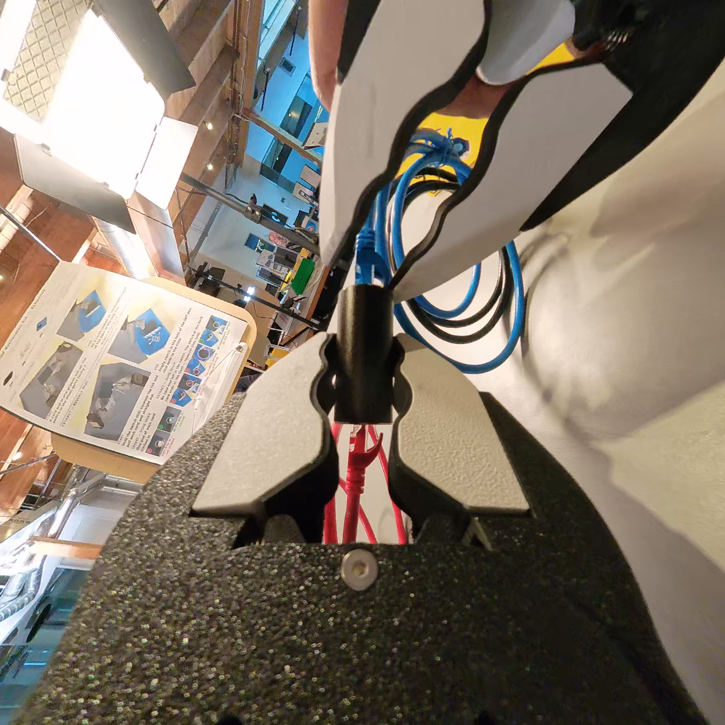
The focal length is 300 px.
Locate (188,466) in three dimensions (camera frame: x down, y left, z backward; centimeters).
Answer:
(2.4, 4.1, -7.1)

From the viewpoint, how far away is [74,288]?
1.870ft

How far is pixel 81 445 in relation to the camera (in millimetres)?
500

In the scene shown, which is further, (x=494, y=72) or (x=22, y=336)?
(x=22, y=336)

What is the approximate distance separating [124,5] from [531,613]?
2.494 feet

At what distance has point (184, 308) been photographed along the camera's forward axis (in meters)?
0.55

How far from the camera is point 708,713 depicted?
94 millimetres

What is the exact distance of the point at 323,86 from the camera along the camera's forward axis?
110 millimetres

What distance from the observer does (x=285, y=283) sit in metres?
3.58

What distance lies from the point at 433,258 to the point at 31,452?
24.159ft

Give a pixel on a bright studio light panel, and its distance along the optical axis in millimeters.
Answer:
(89, 113), 474 millimeters

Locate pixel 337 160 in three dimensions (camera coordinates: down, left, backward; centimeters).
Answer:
(-6.5, 0.8, -9.9)

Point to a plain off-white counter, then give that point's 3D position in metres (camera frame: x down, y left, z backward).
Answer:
(627, 353), at (-0.005, -0.133, -0.153)

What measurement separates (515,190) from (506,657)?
113mm

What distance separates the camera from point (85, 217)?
12.335ft

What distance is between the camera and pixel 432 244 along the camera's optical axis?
0.11 m

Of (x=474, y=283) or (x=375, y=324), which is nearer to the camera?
(x=375, y=324)

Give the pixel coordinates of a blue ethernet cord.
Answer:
(368, 258)

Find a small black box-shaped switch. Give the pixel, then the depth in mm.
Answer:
(364, 353), 110 mm

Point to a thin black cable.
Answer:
(463,333)

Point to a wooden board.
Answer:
(101, 458)

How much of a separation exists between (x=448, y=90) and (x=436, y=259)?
4.7cm

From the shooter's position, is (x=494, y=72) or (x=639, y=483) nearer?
(x=494, y=72)
